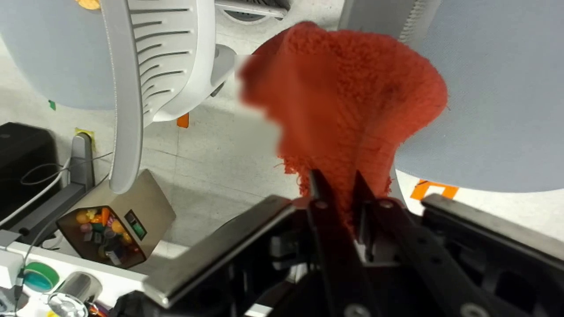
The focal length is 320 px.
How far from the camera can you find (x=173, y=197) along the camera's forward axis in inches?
57.76

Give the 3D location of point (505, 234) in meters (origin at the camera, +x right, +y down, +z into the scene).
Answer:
(0.076, 0.026, 0.109)

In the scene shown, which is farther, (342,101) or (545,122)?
(545,122)

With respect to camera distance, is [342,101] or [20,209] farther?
[20,209]

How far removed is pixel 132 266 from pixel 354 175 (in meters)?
1.390

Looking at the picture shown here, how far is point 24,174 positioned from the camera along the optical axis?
126.6cm

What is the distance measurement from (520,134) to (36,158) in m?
1.607

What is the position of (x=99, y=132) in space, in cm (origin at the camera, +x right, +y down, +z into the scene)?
(-76.4, -10.8, 136.1)

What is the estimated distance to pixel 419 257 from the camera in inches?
3.52

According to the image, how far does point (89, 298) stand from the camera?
2.579 feet

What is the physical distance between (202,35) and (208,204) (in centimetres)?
96.9

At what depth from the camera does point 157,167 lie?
1405 millimetres

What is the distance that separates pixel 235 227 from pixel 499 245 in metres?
0.085

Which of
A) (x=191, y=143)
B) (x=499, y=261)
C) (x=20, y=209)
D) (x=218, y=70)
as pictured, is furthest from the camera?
(x=191, y=143)

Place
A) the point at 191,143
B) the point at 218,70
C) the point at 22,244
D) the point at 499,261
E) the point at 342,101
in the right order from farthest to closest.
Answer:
the point at 191,143 → the point at 22,244 → the point at 218,70 → the point at 342,101 → the point at 499,261

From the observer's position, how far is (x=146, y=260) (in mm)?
1317

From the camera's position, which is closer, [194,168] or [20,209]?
[20,209]

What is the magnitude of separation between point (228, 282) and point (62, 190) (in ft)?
5.133

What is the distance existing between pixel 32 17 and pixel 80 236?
0.925 meters

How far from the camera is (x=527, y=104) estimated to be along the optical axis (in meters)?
0.564

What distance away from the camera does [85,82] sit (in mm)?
748

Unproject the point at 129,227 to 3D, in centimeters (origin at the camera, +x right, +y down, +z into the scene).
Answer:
(-57.6, 26.4, 122.8)

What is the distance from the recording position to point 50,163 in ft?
4.580
